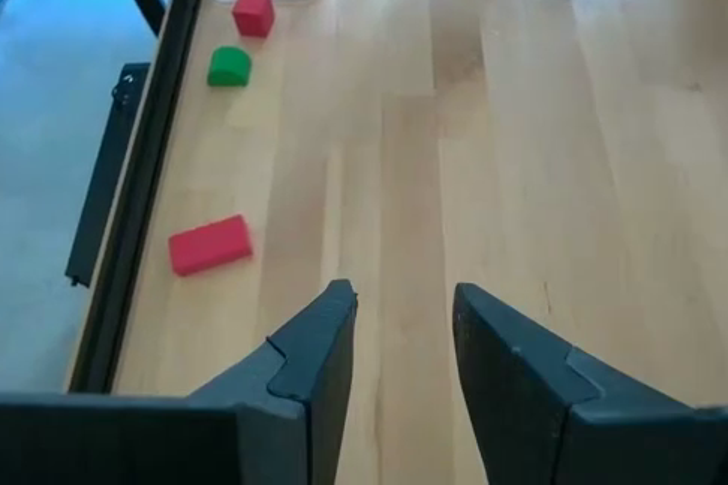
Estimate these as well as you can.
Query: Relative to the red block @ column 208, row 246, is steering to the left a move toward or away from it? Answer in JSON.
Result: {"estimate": "toward"}
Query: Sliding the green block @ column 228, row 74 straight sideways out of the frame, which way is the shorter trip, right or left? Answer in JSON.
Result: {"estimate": "left"}
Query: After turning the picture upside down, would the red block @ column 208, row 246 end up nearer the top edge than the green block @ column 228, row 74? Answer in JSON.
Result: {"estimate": "yes"}
